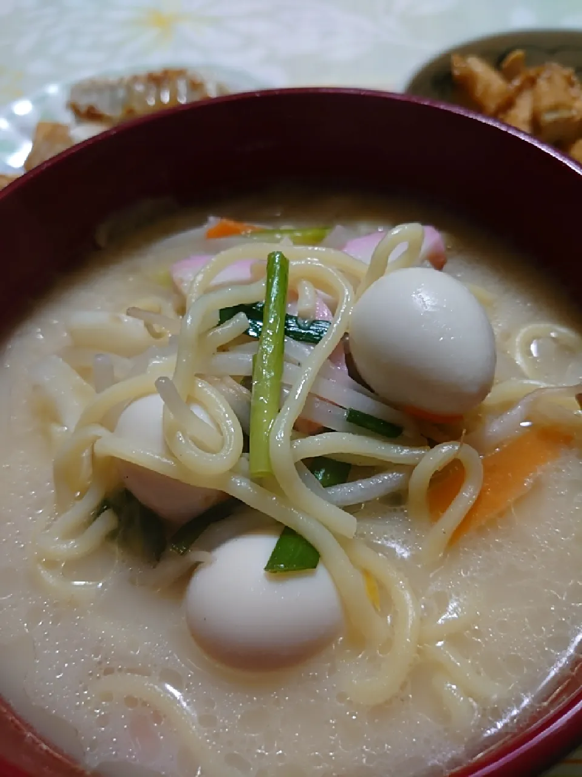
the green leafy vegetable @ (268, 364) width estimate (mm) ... 6
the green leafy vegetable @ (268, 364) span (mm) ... 47
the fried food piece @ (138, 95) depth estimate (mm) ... 351
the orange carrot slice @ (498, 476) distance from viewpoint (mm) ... 244
